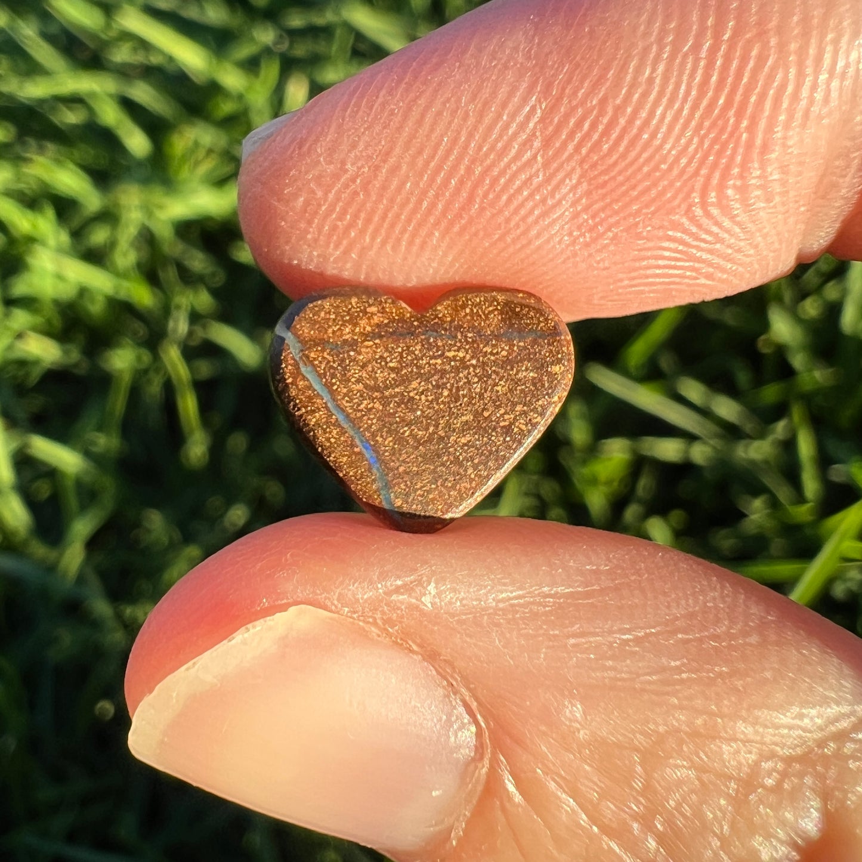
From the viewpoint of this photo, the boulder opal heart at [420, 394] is 62 mm away.
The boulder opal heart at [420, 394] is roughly 12 mm across.
